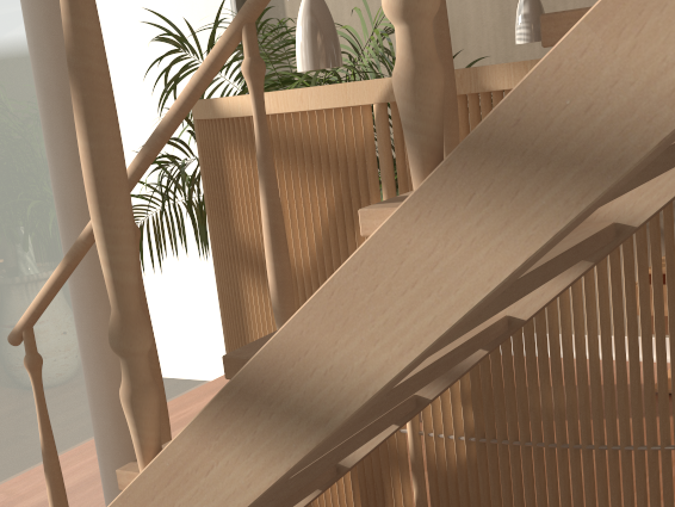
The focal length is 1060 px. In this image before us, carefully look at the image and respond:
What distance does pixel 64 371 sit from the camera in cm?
515

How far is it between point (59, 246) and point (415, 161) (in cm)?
437

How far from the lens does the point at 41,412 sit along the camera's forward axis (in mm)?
2781

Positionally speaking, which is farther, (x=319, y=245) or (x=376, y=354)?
(x=319, y=245)

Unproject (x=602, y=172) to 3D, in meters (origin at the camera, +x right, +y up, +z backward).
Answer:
(0.22, 0.07, -0.91)

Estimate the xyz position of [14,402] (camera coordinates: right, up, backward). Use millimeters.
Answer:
(-1522, -703, -4872)

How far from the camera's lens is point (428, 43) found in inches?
39.1

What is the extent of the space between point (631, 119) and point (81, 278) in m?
2.27

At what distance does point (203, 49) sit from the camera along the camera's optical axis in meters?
6.13

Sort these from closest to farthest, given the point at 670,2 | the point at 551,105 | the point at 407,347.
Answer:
the point at 670,2 → the point at 551,105 → the point at 407,347

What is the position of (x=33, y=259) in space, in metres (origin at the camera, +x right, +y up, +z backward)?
(-1.46, -0.03, -4.99)

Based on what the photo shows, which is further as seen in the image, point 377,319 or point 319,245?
point 319,245

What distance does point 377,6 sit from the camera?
6025 millimetres

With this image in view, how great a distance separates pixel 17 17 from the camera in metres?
4.94

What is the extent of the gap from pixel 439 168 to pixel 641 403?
1309mm

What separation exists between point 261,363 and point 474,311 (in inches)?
9.8

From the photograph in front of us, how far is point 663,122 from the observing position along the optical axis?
0.88 m

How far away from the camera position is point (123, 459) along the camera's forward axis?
3.02 meters

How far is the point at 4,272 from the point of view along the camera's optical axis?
15.9 feet

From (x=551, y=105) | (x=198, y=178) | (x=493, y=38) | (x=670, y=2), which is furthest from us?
(x=493, y=38)

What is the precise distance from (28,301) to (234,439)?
401 centimetres

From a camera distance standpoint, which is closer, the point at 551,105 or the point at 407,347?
the point at 551,105

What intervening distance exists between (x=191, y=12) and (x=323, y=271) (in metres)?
3.95
